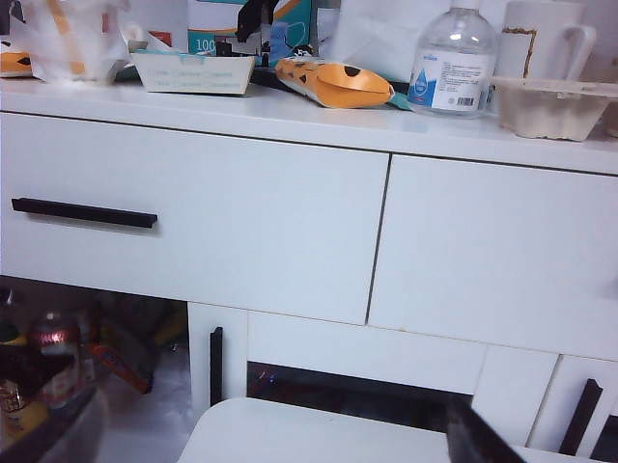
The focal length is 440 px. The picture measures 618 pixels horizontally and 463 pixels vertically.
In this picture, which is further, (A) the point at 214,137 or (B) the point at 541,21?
(B) the point at 541,21

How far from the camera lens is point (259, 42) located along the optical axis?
0.680 meters

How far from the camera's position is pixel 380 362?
481 millimetres

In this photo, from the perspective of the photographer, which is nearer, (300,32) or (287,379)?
(287,379)

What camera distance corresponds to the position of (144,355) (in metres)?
0.900

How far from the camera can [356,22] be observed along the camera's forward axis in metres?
0.561

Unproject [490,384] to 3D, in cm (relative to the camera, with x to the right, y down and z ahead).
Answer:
(18.8, 16.5, 47.2)

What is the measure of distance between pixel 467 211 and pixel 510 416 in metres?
0.248

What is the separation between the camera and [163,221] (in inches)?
17.67

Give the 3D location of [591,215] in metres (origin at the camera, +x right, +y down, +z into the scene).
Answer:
(0.243, -0.013, 0.388)

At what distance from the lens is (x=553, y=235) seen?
40.0cm

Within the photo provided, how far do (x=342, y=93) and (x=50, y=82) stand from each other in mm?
316

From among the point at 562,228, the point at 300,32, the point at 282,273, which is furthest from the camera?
the point at 300,32

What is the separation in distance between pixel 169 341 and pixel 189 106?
2.220ft

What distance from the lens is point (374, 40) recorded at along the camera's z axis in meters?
0.568

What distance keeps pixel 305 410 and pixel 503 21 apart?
49.9cm

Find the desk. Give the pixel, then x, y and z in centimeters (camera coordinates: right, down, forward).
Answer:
(319, 435), at (0.5, 22.0, 47.2)

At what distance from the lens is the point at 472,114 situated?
0.466 m
